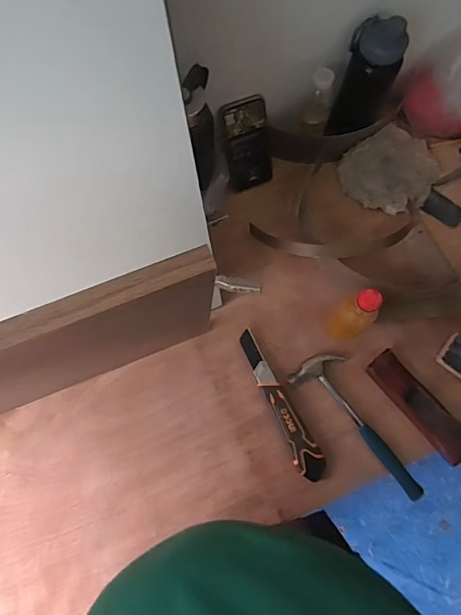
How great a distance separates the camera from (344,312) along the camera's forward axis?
26.58 inches

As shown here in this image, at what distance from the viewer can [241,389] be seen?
0.734 metres

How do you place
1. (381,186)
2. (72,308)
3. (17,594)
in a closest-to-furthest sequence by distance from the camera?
1. (72,308)
2. (17,594)
3. (381,186)

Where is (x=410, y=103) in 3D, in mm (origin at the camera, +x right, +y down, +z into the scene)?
(344, -392, 847)

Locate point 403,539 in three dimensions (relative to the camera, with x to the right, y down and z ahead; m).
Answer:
(0.465, 0.623, 1.236)

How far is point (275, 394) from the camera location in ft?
2.359

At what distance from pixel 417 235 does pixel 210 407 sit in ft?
1.575

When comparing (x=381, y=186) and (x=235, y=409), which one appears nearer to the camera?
(x=235, y=409)

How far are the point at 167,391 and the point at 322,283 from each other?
319 mm

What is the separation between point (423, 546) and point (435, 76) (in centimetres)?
115.1

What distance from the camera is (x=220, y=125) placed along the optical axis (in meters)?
0.744

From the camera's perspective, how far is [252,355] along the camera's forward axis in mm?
745

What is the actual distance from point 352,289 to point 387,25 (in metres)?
0.390

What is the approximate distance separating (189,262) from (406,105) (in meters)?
0.731

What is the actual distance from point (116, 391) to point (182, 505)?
20.6 cm

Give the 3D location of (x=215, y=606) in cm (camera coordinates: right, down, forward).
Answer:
(-1.0, 18.6, 28.2)

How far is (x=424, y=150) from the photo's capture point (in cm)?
85.8

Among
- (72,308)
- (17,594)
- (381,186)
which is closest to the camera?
(72,308)

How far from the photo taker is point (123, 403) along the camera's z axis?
723mm

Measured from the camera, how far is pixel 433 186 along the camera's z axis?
0.857 m

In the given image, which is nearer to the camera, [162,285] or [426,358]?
[162,285]

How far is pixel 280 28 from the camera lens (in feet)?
2.670

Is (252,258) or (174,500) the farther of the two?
(252,258)
